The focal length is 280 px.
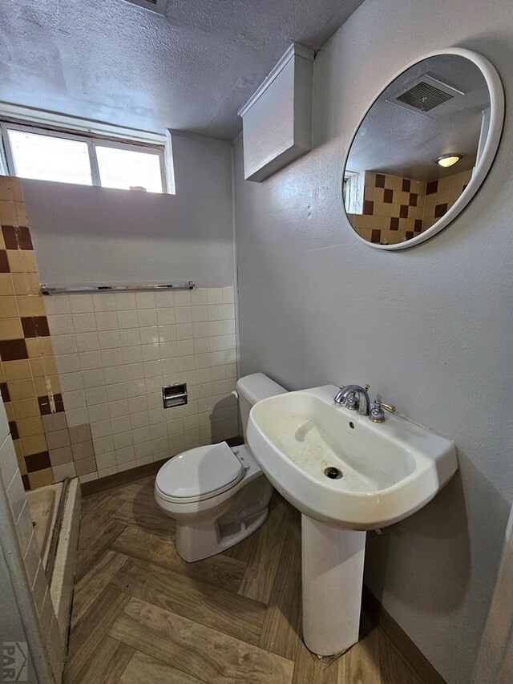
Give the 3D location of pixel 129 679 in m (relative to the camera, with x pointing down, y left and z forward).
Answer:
(1.13, 0.43, 0.95)

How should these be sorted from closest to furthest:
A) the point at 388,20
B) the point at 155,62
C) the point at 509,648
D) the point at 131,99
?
the point at 509,648
the point at 388,20
the point at 155,62
the point at 131,99

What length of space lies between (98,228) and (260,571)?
6.25 feet

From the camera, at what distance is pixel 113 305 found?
1.64 metres

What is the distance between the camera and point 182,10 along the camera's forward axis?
895mm

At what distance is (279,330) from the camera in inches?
60.2

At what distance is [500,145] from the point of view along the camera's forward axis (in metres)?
0.62

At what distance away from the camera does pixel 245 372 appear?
1.99 meters

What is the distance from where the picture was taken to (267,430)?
1017mm

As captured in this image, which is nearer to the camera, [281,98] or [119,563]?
[281,98]

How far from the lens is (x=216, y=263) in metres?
1.90

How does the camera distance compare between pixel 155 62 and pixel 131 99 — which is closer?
pixel 155 62

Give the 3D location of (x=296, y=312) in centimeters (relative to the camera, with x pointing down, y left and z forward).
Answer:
(-14, -20, 137)

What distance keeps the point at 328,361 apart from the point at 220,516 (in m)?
0.89

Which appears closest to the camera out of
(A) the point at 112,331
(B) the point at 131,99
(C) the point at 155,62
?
(C) the point at 155,62

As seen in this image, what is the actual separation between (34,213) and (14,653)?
1690mm

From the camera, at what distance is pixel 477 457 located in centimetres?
73

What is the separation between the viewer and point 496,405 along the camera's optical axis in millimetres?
683

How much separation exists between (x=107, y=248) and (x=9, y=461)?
1178 millimetres

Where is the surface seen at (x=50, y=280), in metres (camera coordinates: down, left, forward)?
(-0.32, 1.08, 1.49)

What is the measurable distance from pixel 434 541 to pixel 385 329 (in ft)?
2.17

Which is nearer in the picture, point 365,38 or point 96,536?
point 365,38

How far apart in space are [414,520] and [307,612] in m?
0.49
